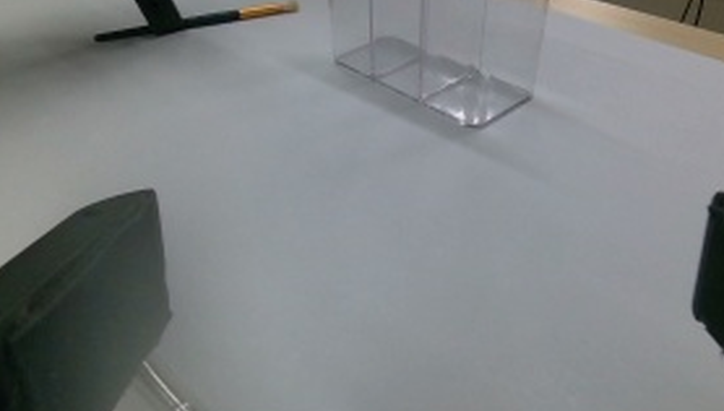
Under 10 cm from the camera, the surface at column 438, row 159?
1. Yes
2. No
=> 2.
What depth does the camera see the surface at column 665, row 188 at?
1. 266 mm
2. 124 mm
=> 1.
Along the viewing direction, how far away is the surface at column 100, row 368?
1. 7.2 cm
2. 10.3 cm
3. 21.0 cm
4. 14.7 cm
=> 1.
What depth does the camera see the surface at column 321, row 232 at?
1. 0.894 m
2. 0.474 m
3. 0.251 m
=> 3.
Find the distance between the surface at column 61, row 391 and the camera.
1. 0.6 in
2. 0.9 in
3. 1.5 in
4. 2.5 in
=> 4.
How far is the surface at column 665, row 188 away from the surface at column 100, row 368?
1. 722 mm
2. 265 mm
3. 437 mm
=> 2.
